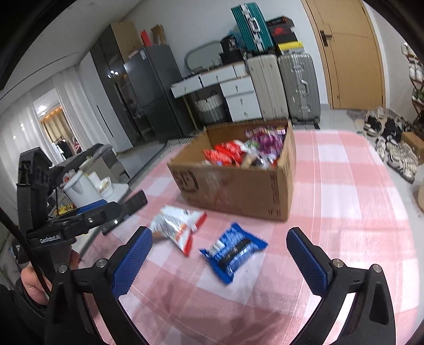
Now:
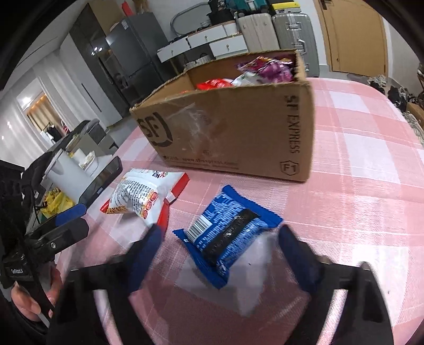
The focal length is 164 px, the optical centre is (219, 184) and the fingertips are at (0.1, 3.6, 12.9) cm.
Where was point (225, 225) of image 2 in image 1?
[233, 247]
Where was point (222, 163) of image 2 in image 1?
[231, 208]
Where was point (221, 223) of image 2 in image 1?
[230, 245]
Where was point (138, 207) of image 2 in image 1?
[173, 233]
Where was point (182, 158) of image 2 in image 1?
[202, 201]
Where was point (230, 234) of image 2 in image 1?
[236, 251]
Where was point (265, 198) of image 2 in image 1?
[258, 231]
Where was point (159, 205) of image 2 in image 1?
[187, 232]
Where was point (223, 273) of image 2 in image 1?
[230, 274]
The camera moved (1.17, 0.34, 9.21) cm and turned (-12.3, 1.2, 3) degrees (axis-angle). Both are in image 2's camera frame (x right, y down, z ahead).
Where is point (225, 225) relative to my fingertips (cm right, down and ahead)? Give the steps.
Match in image 1: (233, 247)
Lens distortion: too large to triangulate
Depth ≈ 12.4 cm
Right of the camera = (x − centre x) × depth ÷ focal length = (225 − 219) × 12.4 ÷ 164 = 0.5 cm
Down from the camera = (y − centre y) × depth ÷ focal length = (225 − 184) × 12.4 ÷ 164 = 3.1 cm
From the fingertips = (right, down, depth) − fingertips = (0.5, 3.1, 12.4) − (0.1, 3.6, 12.9) = (0.4, -0.5, -0.5) cm
If I closed now, would that point be between the fingertips? yes
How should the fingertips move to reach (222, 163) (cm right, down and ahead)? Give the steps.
Match in image 1: (231, 208)
Lens distortion: small
Corrected for the turn = (231, 208) rotated by (12.3, -1.2, -3) degrees = (228, 172)
Shift in y = 172 − 163 = 9 px, too small to triangulate
Depth ≈ 17.9 cm
Right of the camera = (x − centre x) × depth ÷ focal length = (222 − 219) × 17.9 ÷ 164 = 0.3 cm
Down from the camera = (y − centre y) × depth ÷ focal length = (163 − 184) × 17.9 ÷ 164 = -2.3 cm
From the fingertips = (right, down, depth) − fingertips = (0.3, -2.3, 17.9) − (0.1, 3.6, 12.9) = (0.2, -5.9, 5.0) cm
If I closed now, would that point be between the fingertips? no
